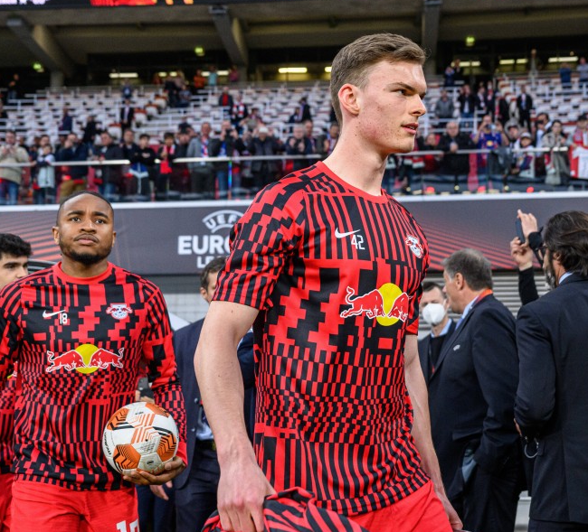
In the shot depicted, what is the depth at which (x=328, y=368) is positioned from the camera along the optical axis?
2037mm

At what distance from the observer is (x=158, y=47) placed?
29.2 m

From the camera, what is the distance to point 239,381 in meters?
1.91

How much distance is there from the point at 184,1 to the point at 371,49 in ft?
81.9

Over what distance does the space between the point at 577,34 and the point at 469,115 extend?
10206mm

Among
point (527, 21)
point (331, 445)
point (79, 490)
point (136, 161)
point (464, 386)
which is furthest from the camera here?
point (527, 21)

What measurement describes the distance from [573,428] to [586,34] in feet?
91.2

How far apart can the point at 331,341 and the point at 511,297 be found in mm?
12667

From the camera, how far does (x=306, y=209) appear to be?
2.07 m

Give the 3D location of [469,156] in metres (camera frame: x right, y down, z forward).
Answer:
(2.80, -1.75, 13.44)

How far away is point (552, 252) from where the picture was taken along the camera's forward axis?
140 inches

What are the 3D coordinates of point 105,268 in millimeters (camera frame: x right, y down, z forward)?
(-822, 12, 3618)

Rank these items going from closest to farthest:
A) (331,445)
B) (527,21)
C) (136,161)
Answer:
1. (331,445)
2. (136,161)
3. (527,21)

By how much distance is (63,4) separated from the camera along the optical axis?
25.9 meters

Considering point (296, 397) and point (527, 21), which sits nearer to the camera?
point (296, 397)

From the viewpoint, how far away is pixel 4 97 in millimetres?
26419

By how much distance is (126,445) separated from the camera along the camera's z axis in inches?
123

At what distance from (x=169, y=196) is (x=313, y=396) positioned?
472 inches

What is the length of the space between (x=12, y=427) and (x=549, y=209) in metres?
10.6

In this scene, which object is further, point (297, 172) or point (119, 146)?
point (119, 146)

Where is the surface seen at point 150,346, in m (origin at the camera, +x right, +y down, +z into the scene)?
(-0.62, 0.35, 3.60)

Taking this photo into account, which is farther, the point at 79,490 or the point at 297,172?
the point at 79,490

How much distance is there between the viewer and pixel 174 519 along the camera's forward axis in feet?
25.5
